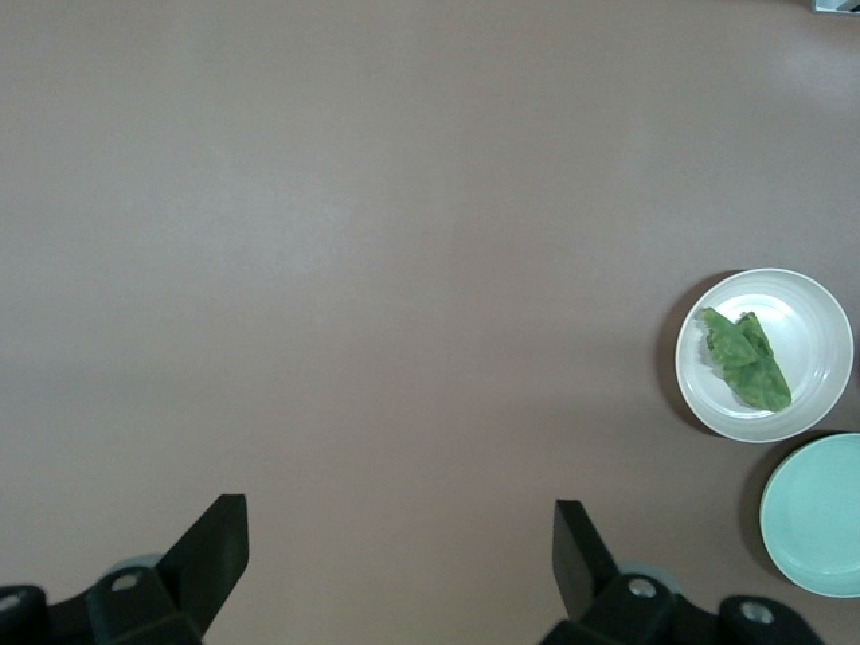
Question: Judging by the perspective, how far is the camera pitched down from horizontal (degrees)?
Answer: 85

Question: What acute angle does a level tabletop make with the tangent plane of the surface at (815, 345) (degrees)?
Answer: 21

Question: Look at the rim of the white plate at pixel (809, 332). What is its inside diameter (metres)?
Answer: 0.184

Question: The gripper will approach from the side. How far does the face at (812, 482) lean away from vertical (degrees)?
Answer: 89

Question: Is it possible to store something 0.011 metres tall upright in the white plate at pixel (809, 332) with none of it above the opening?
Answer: Yes.

